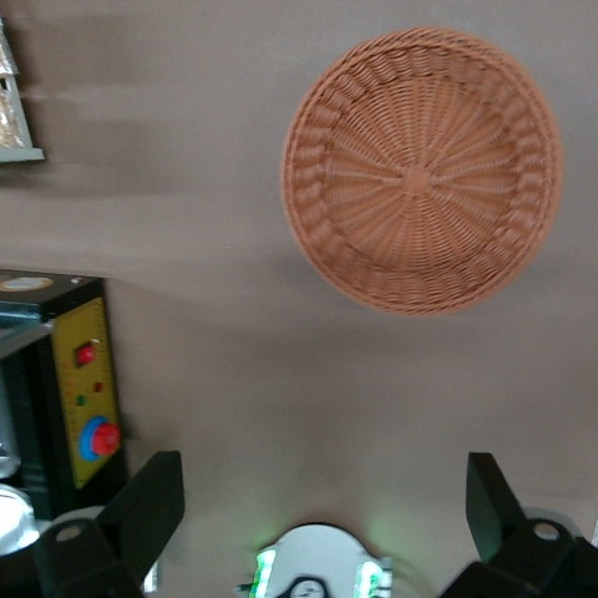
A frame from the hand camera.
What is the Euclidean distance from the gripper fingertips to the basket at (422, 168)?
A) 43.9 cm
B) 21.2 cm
A) 43.9 cm
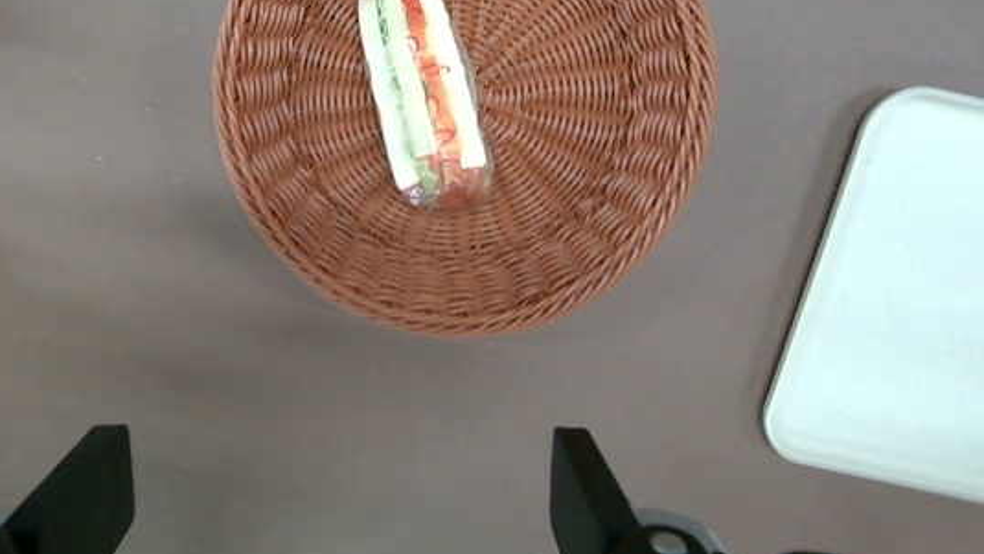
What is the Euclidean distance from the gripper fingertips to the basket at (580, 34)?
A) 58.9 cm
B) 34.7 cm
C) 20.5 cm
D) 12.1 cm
B) 34.7 cm
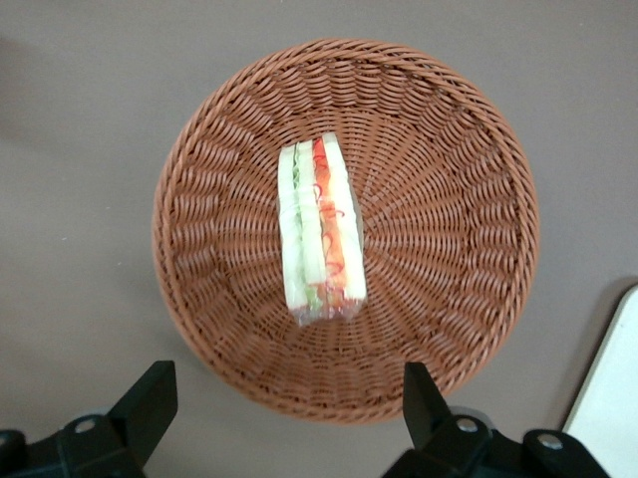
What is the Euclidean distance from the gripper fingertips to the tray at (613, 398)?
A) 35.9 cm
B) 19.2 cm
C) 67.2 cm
A) 35.9 cm
